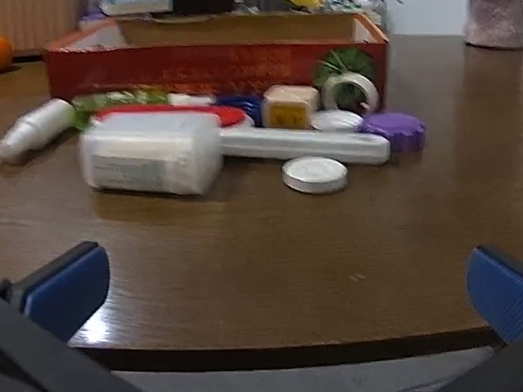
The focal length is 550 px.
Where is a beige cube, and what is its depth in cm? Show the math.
Pixel: (289, 106)
Opposite edges: (262, 105), (316, 108)
Span in pixels = √((316 − 262)² + (108 − 105)²) = 54 px
Physical span ≈ 4.5 cm
Depth = focal length × physical span / span in pixels = 550 × 4.5 / 54 = 45.8 cm
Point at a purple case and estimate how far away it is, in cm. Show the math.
Pixel: (394, 134)
Opposite edges: (362, 119), (425, 144)
Span in pixels = √((425 − 362)² + (144 − 119)²) = 68 px
Physical span ≈ 5.5 cm
Depth = focal length × physical span / span in pixels = 550 × 5.5 / 68 = 44.5 cm
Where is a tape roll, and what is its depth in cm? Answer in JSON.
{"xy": [350, 92], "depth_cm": 49.2}
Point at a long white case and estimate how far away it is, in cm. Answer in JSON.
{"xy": [311, 147], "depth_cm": 40.3}
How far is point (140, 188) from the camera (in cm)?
35.9
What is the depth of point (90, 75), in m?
0.51
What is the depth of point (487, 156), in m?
0.42
